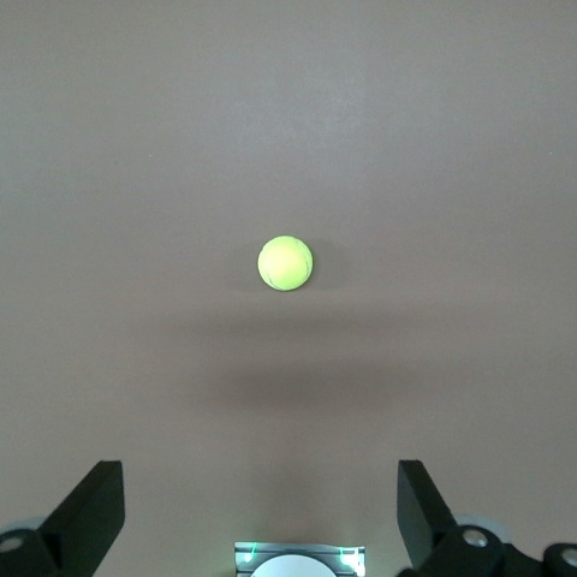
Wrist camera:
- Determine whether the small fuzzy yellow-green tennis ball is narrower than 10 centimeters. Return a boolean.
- True
